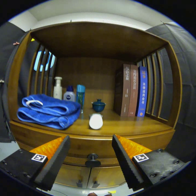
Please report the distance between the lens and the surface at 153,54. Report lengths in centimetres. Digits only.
33.7
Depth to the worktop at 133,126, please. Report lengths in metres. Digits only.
0.253
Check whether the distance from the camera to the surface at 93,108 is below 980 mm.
Yes
